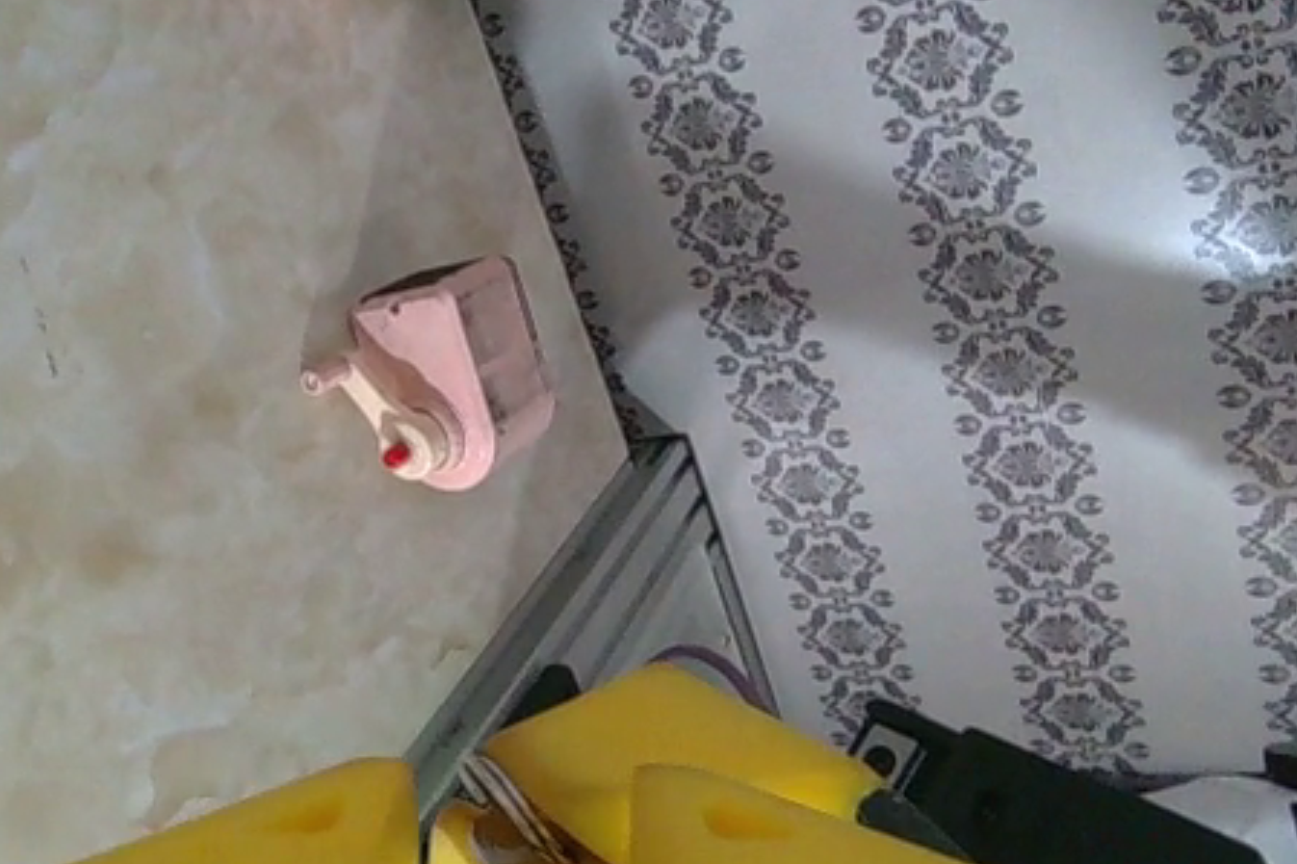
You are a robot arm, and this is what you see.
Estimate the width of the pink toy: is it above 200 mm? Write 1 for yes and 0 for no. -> 0
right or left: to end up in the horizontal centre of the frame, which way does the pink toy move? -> right
